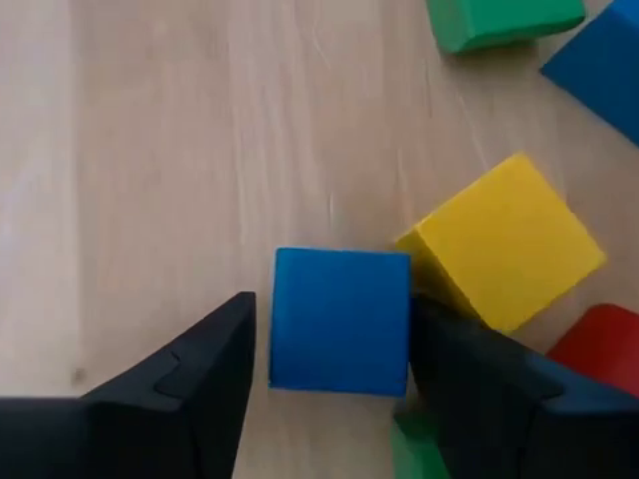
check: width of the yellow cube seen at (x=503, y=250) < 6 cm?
yes
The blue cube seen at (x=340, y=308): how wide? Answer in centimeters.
~2.8 cm
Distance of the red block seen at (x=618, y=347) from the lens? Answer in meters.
~0.100 m
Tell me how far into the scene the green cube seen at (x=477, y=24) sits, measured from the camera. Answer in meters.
~0.104 m
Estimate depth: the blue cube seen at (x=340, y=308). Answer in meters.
~0.088 m
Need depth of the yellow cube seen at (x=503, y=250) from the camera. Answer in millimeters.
~89 mm
